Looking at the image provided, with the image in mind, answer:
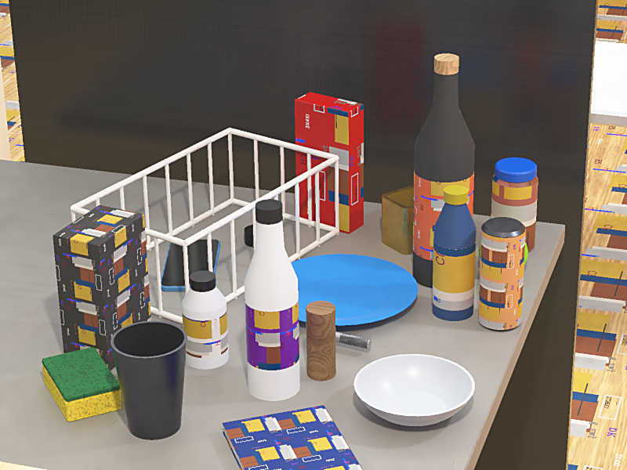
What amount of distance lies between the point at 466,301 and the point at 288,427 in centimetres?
34.1

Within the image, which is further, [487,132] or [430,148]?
[487,132]

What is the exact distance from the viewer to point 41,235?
2191mm

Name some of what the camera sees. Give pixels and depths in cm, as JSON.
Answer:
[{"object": "sponge", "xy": [81, 384], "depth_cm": 176.0}, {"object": "jar", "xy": [516, 193], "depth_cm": 206.7}]

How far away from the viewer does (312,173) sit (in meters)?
2.085

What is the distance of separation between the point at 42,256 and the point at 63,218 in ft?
0.399

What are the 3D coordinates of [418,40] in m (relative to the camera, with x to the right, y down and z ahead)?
(0.151, -0.280, 2.262)

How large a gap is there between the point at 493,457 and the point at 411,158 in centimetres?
52.3

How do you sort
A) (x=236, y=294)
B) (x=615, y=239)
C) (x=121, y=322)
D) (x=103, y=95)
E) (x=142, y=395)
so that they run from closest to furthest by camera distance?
(x=142, y=395), (x=121, y=322), (x=236, y=294), (x=103, y=95), (x=615, y=239)

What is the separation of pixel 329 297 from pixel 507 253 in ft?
0.834

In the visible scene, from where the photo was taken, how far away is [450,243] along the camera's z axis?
74.95 inches

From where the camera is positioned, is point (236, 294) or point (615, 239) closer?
point (236, 294)

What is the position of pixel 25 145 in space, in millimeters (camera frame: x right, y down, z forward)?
(-466, -145, 2544)

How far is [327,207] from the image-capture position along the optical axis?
2185 mm

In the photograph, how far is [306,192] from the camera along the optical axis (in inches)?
86.50

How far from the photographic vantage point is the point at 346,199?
2.159 meters

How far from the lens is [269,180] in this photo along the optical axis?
7.983 feet

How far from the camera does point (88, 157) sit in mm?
2517
